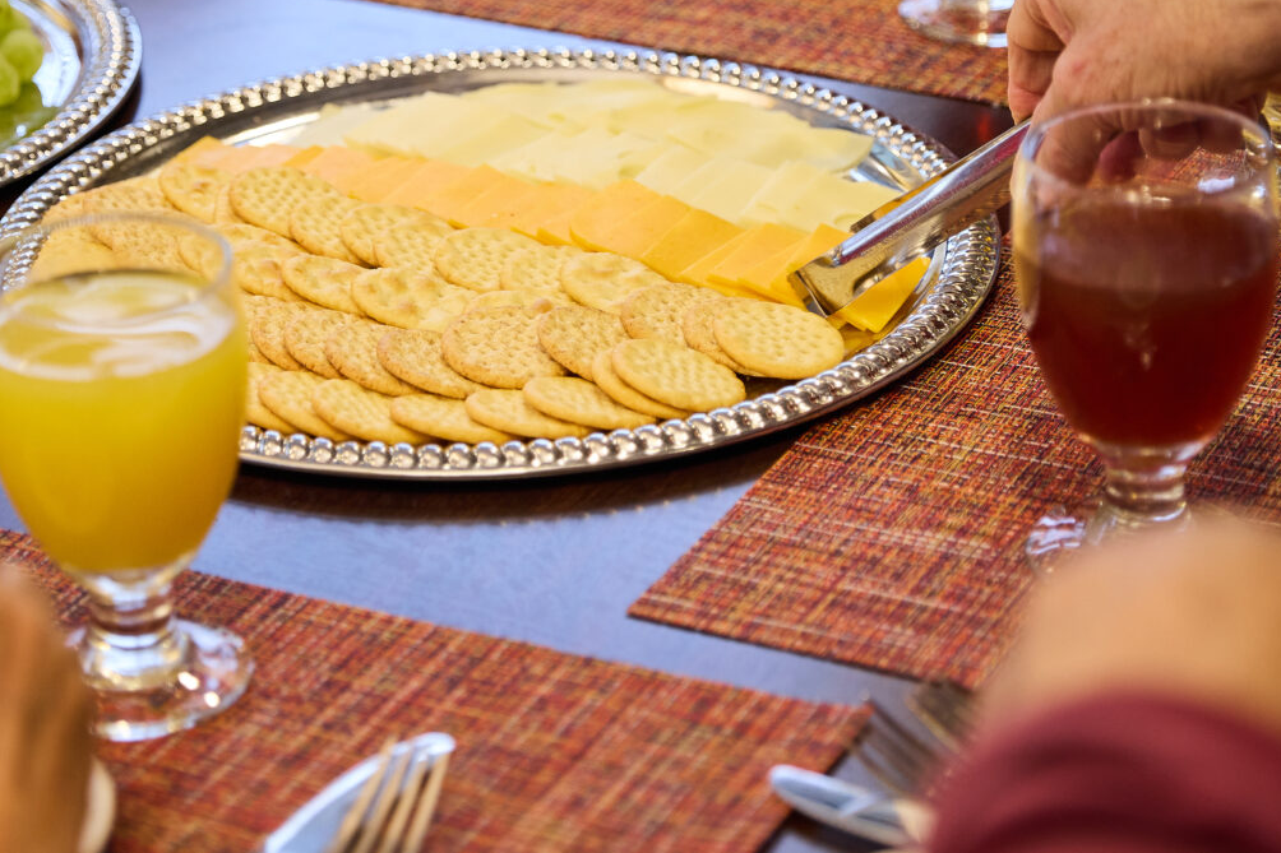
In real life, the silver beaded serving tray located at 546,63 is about 0.36 m long.
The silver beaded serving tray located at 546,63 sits 1.57 m from the camera.
